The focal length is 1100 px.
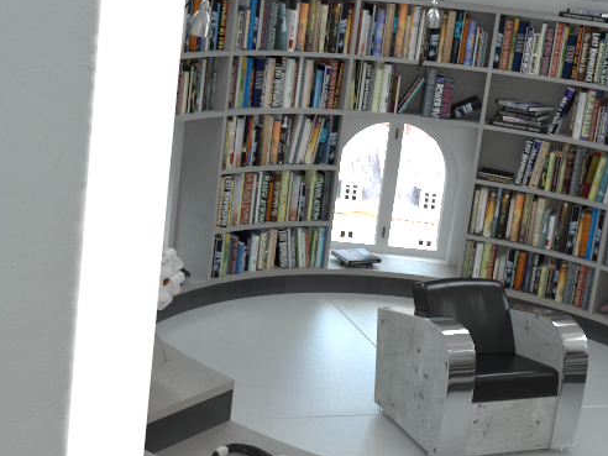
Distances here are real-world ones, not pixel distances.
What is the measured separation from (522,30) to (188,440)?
4.11 m

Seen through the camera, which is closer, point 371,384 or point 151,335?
point 151,335

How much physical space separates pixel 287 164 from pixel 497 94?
5.20ft

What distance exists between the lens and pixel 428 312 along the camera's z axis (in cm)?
576

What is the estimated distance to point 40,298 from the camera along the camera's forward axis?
2.13 meters

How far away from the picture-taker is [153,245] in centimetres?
218

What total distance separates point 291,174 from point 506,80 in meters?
1.65

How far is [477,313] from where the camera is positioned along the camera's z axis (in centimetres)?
588

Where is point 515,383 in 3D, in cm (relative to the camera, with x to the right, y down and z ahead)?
(103, 76, 549)

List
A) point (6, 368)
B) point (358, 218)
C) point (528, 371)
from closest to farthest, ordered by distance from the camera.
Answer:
point (6, 368), point (528, 371), point (358, 218)

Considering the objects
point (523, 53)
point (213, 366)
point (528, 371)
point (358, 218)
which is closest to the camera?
point (528, 371)

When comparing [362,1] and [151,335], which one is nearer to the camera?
[151,335]

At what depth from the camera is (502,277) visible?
7650mm

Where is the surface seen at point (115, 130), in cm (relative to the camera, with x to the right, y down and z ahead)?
(-36, -19, 208)

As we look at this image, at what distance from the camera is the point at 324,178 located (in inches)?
293

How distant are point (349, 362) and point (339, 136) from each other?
1.64 metres

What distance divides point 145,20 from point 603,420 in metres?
4.79

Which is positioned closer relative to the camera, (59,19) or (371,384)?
(59,19)

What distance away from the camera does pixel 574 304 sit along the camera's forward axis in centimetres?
748

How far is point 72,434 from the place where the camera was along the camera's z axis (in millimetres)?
2243

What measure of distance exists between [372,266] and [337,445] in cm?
239

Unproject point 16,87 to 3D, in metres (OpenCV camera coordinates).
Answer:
(-0.53, -0.26, 2.00)

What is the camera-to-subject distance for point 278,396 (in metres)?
5.95
